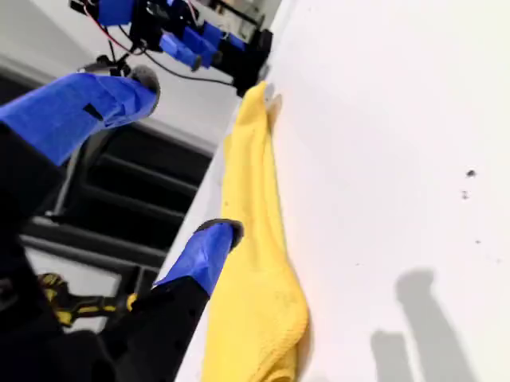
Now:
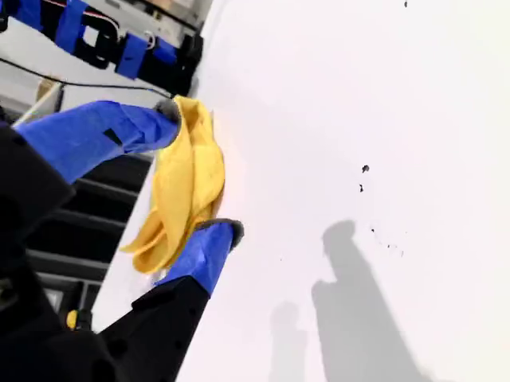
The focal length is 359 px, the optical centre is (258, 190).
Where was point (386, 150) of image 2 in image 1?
[494, 155]
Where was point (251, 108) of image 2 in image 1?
[324, 106]
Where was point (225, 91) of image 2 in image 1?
[293, 88]
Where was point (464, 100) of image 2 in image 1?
out of view
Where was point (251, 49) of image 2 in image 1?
[325, 45]
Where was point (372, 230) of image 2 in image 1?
[477, 242]
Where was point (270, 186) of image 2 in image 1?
[346, 187]
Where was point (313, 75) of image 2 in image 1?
[401, 72]
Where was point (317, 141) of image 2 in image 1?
[405, 142]
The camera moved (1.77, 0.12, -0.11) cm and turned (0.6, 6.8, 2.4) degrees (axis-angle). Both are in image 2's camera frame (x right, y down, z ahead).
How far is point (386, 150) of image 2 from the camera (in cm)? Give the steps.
Same point in image 1: (494, 155)
Lens distortion: small
Corrected for the turn = (494, 155) rotated by (-0.6, -6.8, -2.4) degrees = (436, 153)
Parallax in x = 436 - 386 = 50 px
Pixels from centre = 436 - 258 = 178 px
Depth = (focal length · move right - pixels from centre · move ahead) / parallax = (359 · 1.77 - 178 · (-0.11)) / 50 = (635.43 - (-19.58)) / 50 = 655.01 / 50 = 13.1 cm
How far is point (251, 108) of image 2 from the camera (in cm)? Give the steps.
Same point in image 1: (324, 106)
Lens distortion: small
Corrected for the turn = (324, 106) rotated by (-0.6, -6.8, -2.4) degrees = (277, 109)
Parallax in x = 277 - 251 = 26 px
Pixels from centre = 277 - 258 = 19 px
Depth = (focal length · move right - pixels from centre · move ahead) / parallax = (359 · 1.77 - 19 · (-0.11)) / 26 = (635.43 - (-2.09)) / 26 = 637.52 / 26 = 24.5 cm
